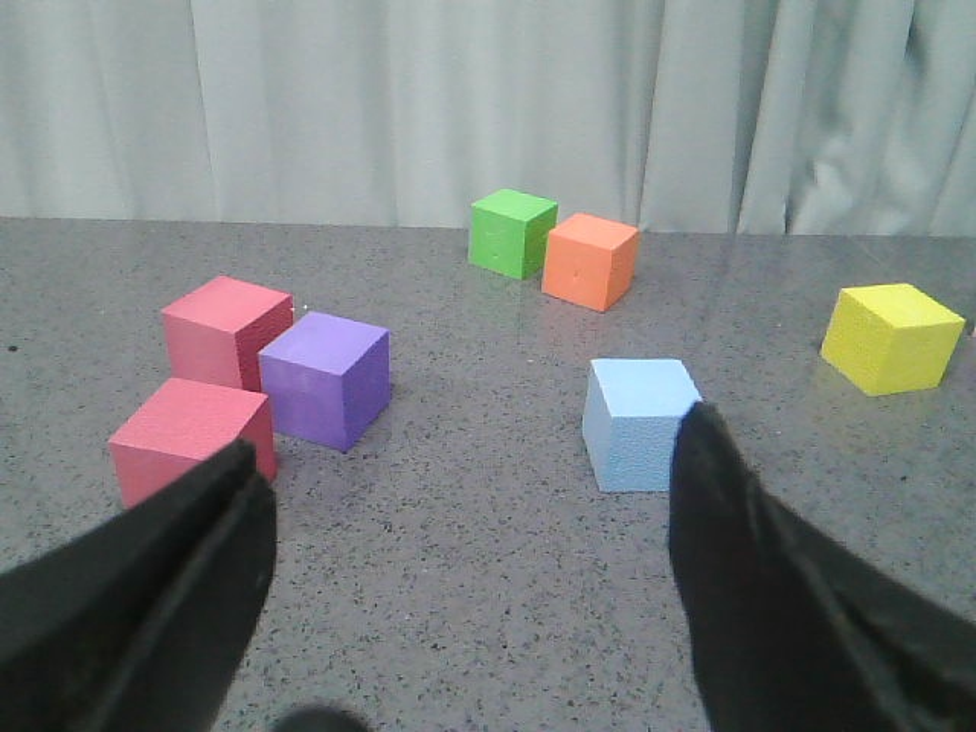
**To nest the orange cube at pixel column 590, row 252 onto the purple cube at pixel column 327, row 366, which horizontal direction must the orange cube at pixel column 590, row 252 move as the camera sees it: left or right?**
Left.

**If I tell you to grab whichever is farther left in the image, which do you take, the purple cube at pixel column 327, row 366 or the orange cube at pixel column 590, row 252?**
The purple cube.

